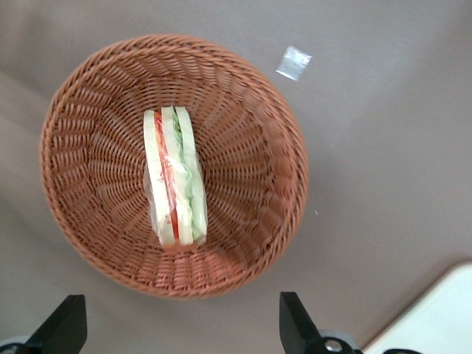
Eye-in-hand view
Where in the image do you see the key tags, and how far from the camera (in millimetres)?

not in view

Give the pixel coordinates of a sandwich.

x=175, y=177

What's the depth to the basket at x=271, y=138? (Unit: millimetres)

around 360 millimetres

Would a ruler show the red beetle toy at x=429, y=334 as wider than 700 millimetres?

red beetle toy not visible

